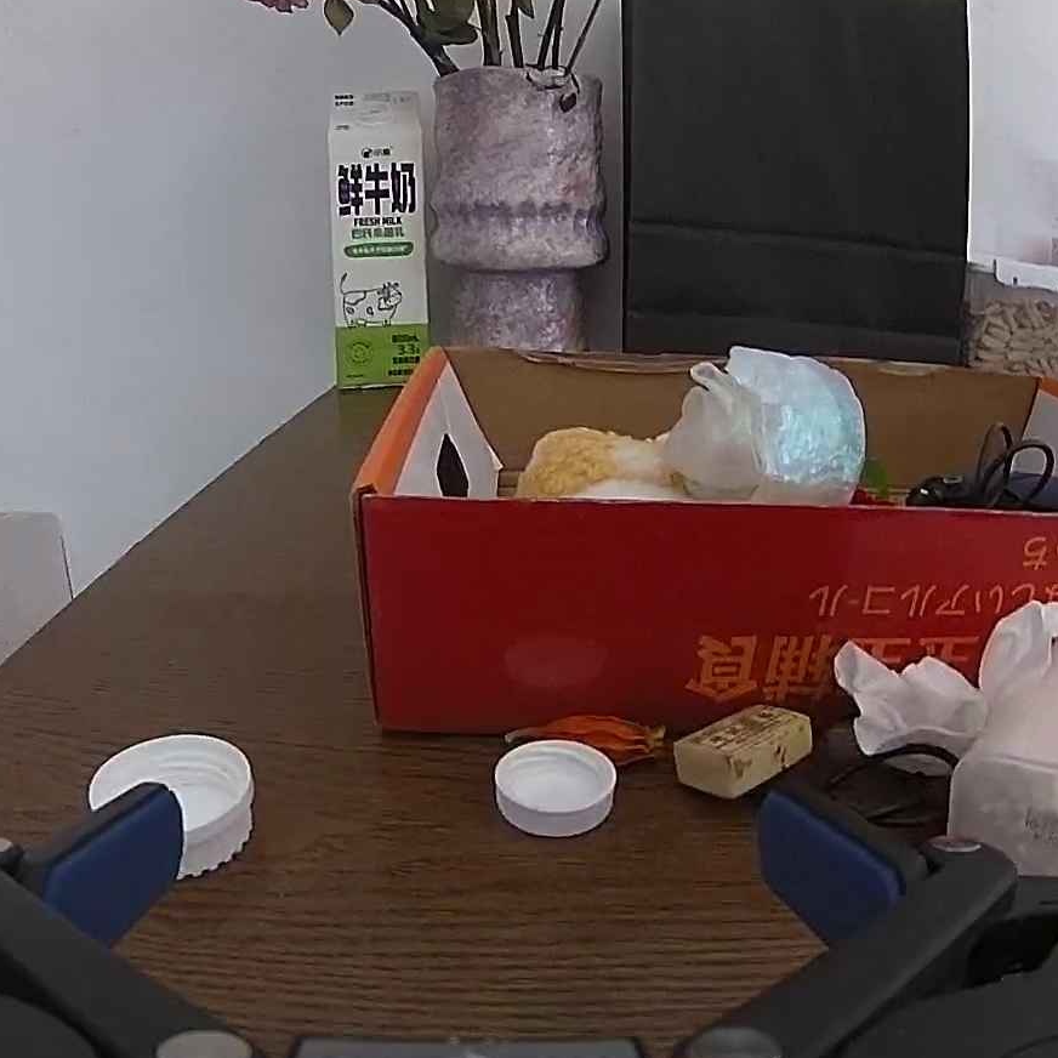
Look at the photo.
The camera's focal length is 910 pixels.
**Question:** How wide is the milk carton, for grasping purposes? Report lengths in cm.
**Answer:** 6.9cm.

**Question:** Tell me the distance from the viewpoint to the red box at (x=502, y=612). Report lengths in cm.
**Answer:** 23.1cm.

